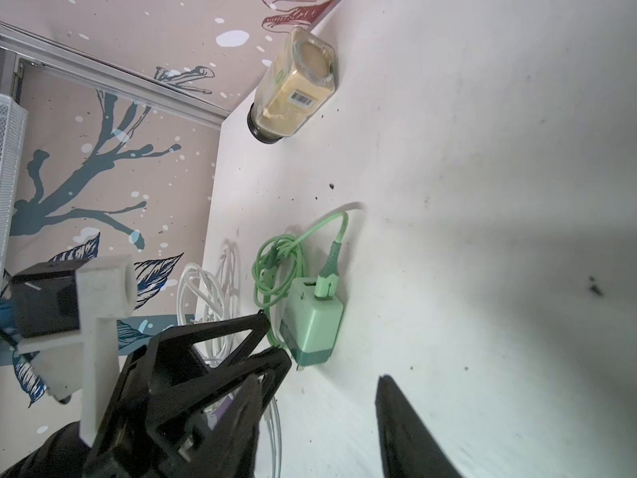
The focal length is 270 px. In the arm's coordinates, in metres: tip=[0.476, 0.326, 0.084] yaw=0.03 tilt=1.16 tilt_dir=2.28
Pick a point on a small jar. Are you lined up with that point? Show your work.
Small jar: at (297, 85)
Spot straight below the gripper: (429, 371)
Offset right in the picture: about -0.061 m
Offset up in the picture: about 0.194 m
Picture right, in the arm's axes = (cos(yaw), sin(yaw)) = (cos(0.03), sin(0.03)) = (1.000, 0.030)
Picture up, in the arm's axes = (-sin(yaw), cos(yaw)) = (-0.030, 1.000)
Move = offset right * picture right + offset up * picture up = -0.061 * (1.000, 0.030) + 0.194 * (-0.030, 1.000) = (-0.067, 0.192) m
New position = tip + move = (0.476, 0.326) + (-0.067, 0.192) = (0.409, 0.518) m
Length of the move = sqrt((-0.067)^2 + 0.192^2) = 0.203 m
Lined up (within 0.02 m)? 0.203 >= 0.02, so no
